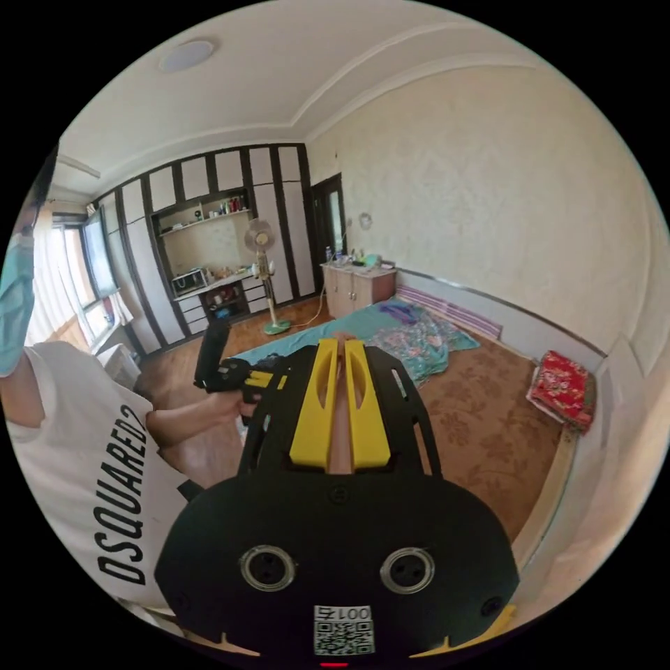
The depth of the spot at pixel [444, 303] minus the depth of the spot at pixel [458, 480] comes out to 133 centimeters.
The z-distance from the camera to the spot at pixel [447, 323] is 197 centimeters.
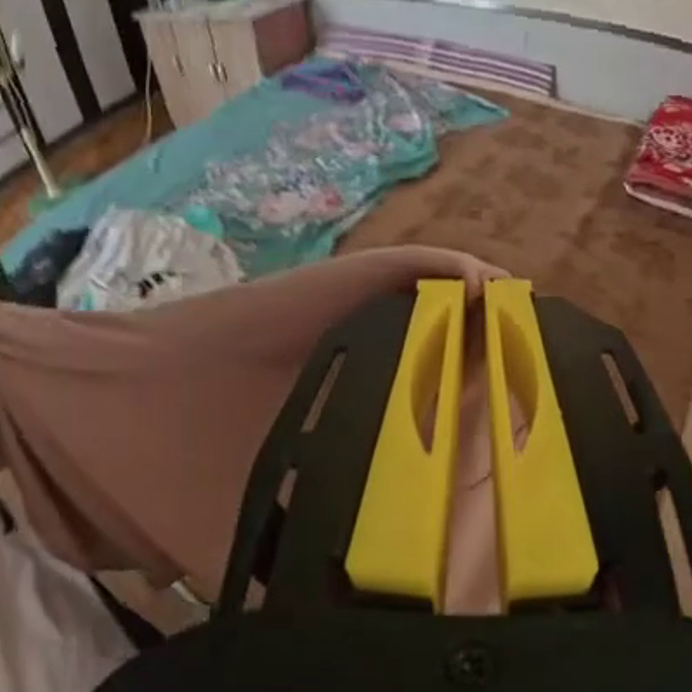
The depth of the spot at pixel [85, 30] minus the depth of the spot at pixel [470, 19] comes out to 159 centimeters.
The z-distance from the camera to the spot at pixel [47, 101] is 357 centimeters.
